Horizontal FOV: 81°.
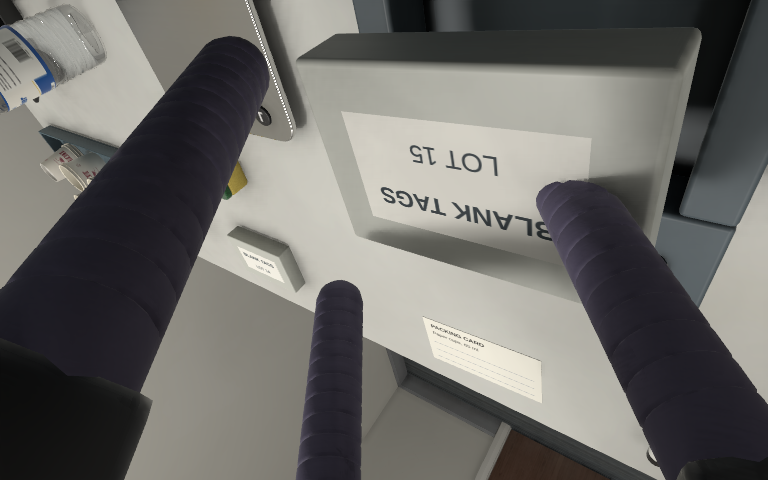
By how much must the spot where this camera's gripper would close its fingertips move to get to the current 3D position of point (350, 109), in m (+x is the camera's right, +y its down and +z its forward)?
(-0.007, -0.019, -0.009)

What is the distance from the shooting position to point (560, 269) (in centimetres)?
12.5

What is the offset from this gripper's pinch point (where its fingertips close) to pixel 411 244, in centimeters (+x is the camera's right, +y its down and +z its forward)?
(1.2, 2.1, 1.8)

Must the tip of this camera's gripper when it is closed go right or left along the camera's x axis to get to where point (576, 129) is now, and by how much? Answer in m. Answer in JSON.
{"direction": "right", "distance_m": 0.043}

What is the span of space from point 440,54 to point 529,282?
0.070 m

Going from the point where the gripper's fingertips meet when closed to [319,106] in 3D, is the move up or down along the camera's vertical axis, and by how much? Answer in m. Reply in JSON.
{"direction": "up", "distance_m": 0.022}

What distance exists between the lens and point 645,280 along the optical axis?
0.259 feet

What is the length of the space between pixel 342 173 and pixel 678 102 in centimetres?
9.8

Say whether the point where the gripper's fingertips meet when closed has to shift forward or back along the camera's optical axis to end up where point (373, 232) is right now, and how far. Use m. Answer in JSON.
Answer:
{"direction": "forward", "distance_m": 0.026}

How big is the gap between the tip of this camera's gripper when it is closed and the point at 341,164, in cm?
1.7

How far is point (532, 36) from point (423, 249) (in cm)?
7.5

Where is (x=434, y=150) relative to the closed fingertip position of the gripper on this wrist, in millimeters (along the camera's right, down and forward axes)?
(16, -5, -17)

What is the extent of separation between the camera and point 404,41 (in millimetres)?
121

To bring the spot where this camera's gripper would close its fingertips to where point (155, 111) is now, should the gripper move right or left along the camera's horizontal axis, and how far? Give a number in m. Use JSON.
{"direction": "left", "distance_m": 0.036}

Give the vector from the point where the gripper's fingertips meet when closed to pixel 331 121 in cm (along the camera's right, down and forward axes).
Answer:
(-1.4, -1.7, -0.1)

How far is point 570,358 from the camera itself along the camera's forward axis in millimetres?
384

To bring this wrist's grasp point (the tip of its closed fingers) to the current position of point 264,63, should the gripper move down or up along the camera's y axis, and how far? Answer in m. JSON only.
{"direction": "up", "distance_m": 0.023}

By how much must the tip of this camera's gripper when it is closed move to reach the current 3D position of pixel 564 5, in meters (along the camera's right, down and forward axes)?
(0.064, -0.061, 0.014)

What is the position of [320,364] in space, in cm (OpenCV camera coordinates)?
(-1.9, 3.7, 13.6)

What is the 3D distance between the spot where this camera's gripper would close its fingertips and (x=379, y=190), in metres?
0.008
